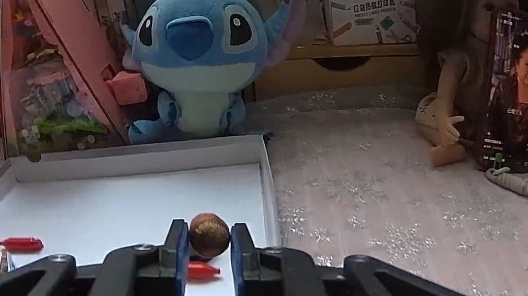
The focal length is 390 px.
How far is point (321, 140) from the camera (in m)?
0.435
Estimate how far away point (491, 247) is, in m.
0.243
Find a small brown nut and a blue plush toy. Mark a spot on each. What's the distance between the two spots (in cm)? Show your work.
Small brown nut: pixel (208, 232), depth: about 12.4 cm
Blue plush toy: pixel (200, 43), depth: about 38.0 cm
Difference in the image plane: about 12.4 cm
Depth difference = 38.0 - 12.4 = 25.6 cm
Distance = sqrt(difference in the image plane^2 + depth difference^2) = sqrt(12.4^2 + 25.6^2) = 28.4 cm
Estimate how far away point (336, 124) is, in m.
0.460
